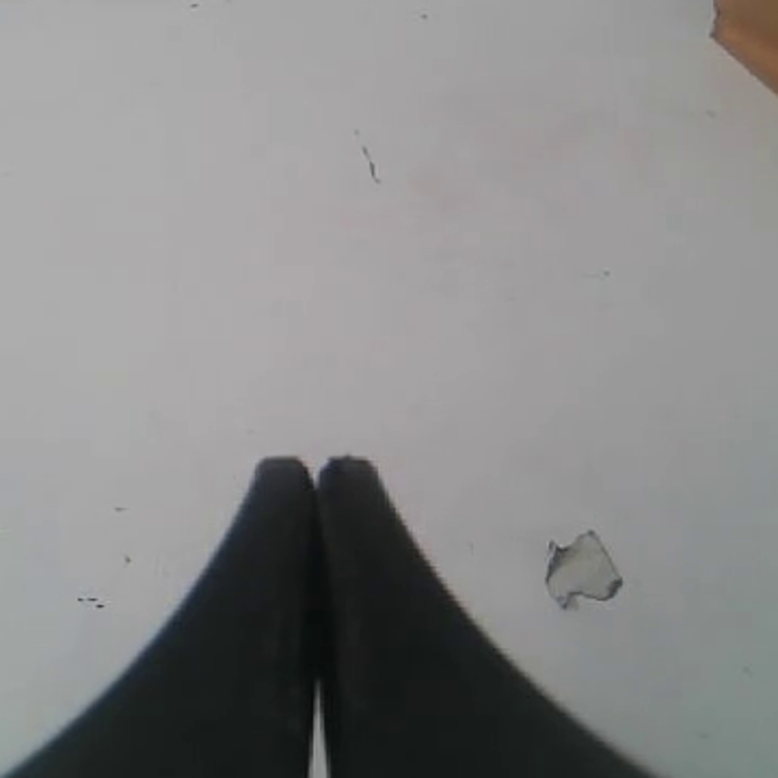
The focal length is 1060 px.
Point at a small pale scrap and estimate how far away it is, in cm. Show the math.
Pixel: (578, 569)
Endpoints: (545, 582), (611, 560)
Size in pixels = √((611 - 545)² + (582 - 560)²) = 70 px
Physical size ≈ 1.9 cm
Depth = focal length · physical size / size in pixels = 1060 · 1.9 / 70 = 28.8 cm
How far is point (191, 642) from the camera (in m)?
0.080
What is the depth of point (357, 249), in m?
0.416
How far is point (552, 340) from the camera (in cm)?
36.5
